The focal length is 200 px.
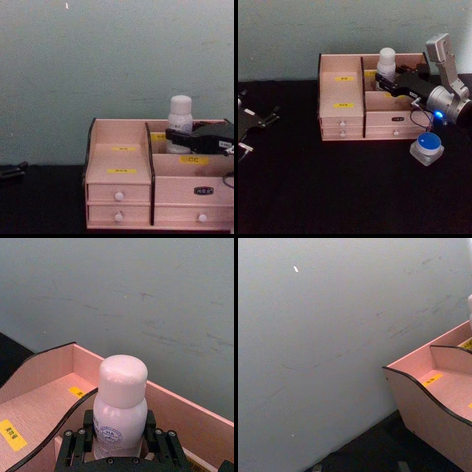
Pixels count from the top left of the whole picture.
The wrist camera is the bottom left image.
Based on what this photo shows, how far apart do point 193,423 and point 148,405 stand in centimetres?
5.6

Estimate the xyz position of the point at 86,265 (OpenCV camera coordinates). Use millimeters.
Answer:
(-55, -162, 348)

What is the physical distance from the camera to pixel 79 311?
1.311 ft

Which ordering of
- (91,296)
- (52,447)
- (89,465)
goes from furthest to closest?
(91,296) → (52,447) → (89,465)

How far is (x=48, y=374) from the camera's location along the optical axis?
297 mm

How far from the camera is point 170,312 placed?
0.285 meters

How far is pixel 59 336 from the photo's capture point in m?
0.473

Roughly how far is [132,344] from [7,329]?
1.653ft

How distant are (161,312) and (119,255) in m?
0.111

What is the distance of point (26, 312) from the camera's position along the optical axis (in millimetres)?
530

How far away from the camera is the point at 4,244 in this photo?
48.8 centimetres

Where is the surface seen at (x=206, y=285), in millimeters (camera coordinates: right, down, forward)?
(111, -87, 246)

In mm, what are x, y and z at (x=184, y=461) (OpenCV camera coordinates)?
(39, 62, 114)

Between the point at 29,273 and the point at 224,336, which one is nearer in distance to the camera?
the point at 224,336

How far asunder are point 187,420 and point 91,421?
0.122 m

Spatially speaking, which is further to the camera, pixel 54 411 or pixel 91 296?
pixel 91 296

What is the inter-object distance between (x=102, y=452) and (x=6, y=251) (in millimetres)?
560

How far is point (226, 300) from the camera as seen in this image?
238 millimetres

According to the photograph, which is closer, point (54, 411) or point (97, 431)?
point (97, 431)

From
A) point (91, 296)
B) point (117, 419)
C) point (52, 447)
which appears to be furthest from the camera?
point (91, 296)

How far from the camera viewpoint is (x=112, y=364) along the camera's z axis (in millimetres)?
126

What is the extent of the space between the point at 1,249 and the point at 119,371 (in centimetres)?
57.2

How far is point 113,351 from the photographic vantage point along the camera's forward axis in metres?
0.378
